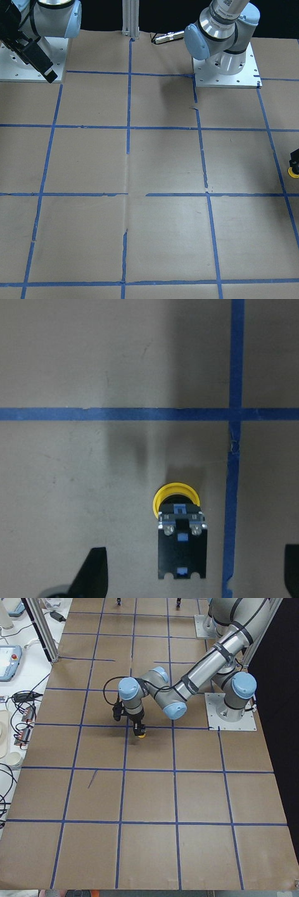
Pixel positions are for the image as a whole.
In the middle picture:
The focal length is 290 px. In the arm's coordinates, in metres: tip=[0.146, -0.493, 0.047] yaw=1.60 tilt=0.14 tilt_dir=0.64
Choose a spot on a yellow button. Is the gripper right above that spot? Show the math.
Yellow button: pixel (182, 538)
Where the gripper would land: (193, 552)
Offset right in the picture ≈ -0.007 m
Offset up in the picture ≈ 0.009 m
Picture right, in the arm's axes = (cos(yaw), sin(yaw)) = (cos(1.60), sin(1.60)) = (-0.029, 1.000)
Picture up, in the arm's axes = (-sin(yaw), cos(yaw)) = (-1.000, -0.029)
Move = offset right · picture right + offset up · picture up = -0.007 · (-0.029, 1.000) + 0.009 · (-1.000, -0.029) = (-0.009, -0.007) m
Target = tip + move = (0.146, -0.493) + (-0.009, -0.007) = (0.137, -0.500) m
Length of the move = √((-0.009)² + (-0.007)²) = 0.011 m
Lined up (within 0.02 m)? 0.011 < 0.02, so yes
